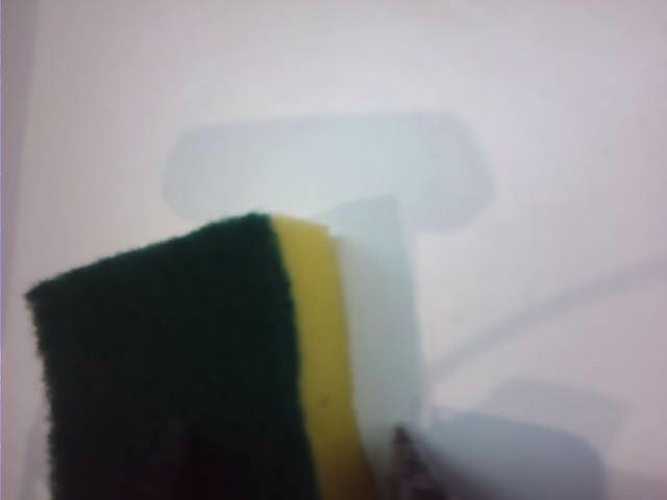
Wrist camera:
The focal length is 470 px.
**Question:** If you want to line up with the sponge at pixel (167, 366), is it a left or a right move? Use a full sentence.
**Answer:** The sponge at pixel (167, 366) lies to the gripper's left.

